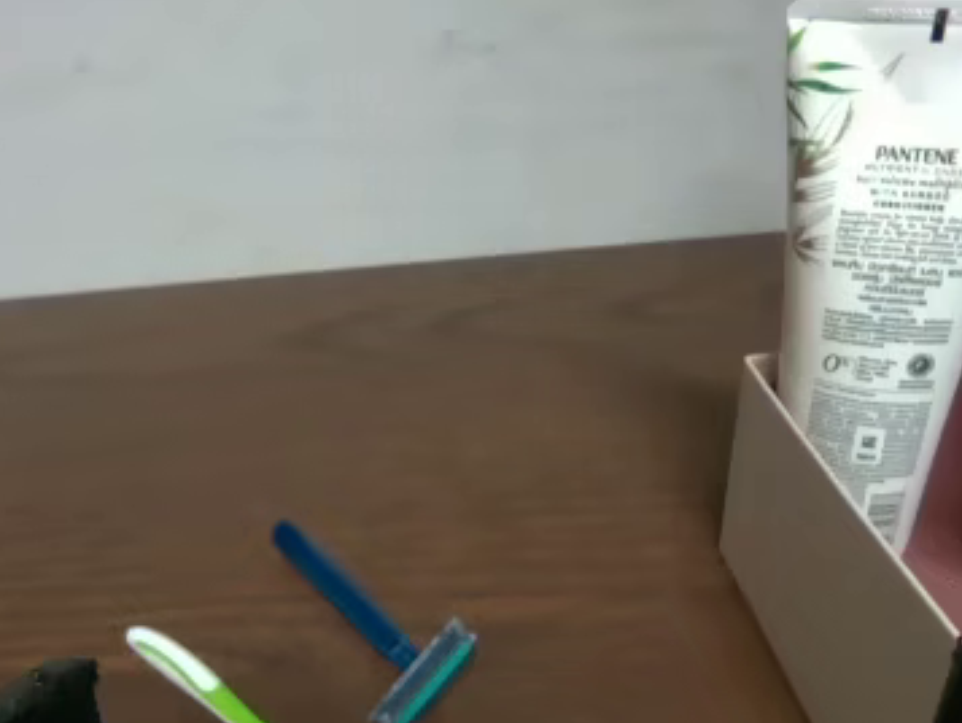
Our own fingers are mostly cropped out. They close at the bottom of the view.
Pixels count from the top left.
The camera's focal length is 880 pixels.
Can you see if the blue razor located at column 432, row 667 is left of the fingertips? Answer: Yes
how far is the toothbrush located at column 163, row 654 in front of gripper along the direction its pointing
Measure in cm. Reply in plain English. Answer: The forward offset of the toothbrush located at column 163, row 654 from the gripper's fingertips along the gripper's pointing direction is 16.3 centimetres.
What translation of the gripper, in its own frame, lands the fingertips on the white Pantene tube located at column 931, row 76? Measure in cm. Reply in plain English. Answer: Using the gripper's own axes, the move from the fingertips to the white Pantene tube located at column 931, row 76 is 11.3 centimetres to the right, 4.5 centimetres up and 17.2 centimetres forward.
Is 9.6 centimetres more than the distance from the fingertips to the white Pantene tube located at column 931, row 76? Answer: No
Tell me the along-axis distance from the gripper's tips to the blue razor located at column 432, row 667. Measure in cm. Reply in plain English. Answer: In the gripper's forward direction, the gap from the tips to the blue razor located at column 432, row 667 measures 15.8 centimetres.
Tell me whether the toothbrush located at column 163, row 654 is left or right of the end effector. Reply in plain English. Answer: With the gripper as reference, the toothbrush located at column 163, row 654 sits to the left.
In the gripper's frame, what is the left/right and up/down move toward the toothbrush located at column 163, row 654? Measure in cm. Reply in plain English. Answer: The in-plane displacement from the gripper axis to the toothbrush located at column 163, row 654 amounts to 12.0 centimetres to the left and 14.7 centimetres down.
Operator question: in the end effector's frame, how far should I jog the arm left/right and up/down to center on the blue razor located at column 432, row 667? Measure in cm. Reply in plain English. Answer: In the gripper's frame, pointing the fingers straight at the blue razor located at column 432, row 667 calls for a shift of 2.5 centimetres to the left and 14.8 centimetres down.
